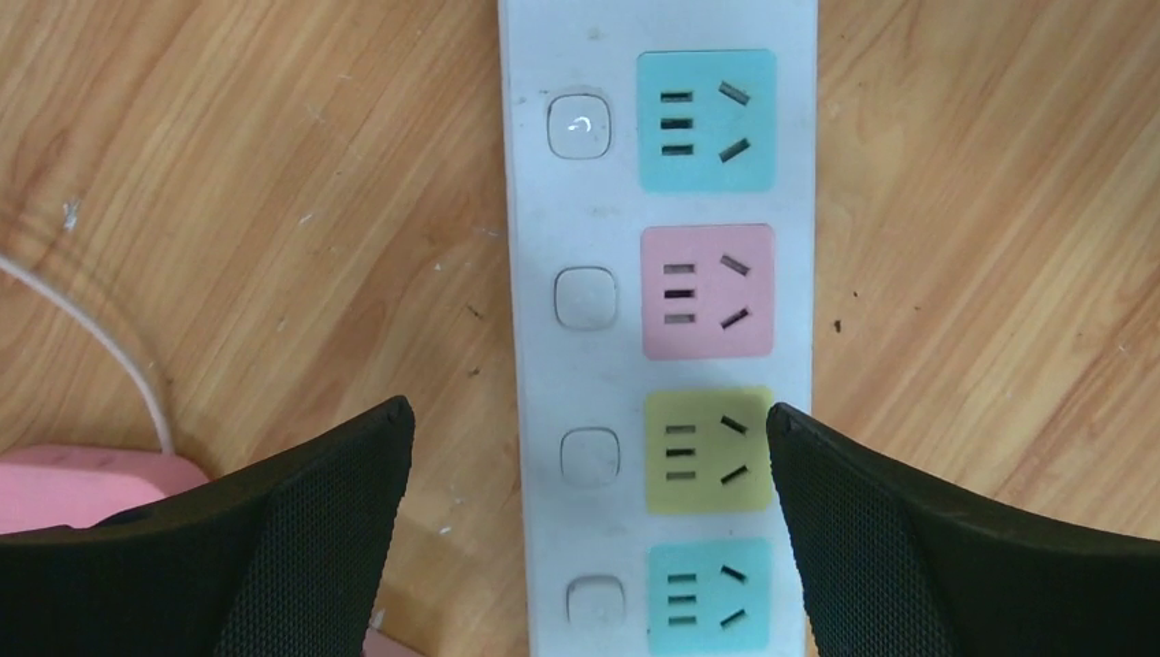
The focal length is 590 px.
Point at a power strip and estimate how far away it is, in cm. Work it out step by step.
Location: (662, 88)
Endpoints: (515, 328), (811, 328)
Size in the image = 811 - 515 = 296 px
Real size ~ 7.6 cm
Depth = focal length * real size / size in the image = 590 * 7.6 / 296 = 15.1 cm
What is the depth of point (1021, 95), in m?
0.177
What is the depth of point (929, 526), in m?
0.075
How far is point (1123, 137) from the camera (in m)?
0.180
